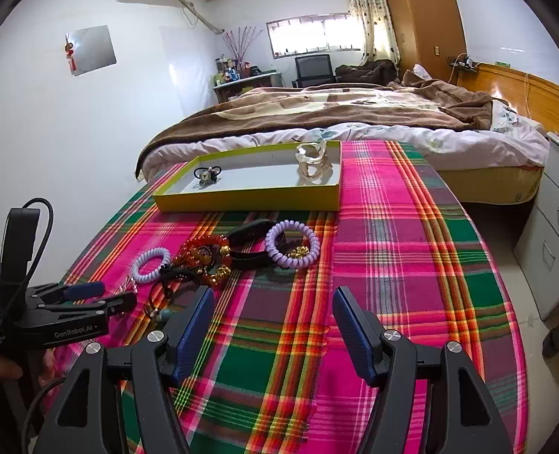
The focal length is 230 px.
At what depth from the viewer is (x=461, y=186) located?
23.41 inches

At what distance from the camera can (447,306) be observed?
13.5 centimetres

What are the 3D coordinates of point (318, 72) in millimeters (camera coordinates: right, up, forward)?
(477, 1825, 2219)

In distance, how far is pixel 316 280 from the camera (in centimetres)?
18.4

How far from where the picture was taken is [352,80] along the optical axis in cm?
195.6

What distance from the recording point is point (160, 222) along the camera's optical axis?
1.026 feet

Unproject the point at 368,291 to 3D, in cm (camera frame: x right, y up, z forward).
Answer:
(7.1, -5.1, 16.6)

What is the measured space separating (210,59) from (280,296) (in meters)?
3.01

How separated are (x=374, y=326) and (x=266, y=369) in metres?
0.09

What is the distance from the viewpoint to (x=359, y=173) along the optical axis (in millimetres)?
315

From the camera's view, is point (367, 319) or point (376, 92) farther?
point (376, 92)

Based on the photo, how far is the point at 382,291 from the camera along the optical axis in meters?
0.16

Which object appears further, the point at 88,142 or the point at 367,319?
the point at 88,142

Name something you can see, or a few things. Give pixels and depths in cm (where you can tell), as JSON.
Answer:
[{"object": "tray", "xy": [251, 201], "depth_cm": 27.3}, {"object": "pale blue tie", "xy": [150, 265]}]

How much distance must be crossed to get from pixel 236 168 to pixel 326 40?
110.43 inches

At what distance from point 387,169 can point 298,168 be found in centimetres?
14.1

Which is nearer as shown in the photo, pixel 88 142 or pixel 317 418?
pixel 317 418

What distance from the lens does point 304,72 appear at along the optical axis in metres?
2.27
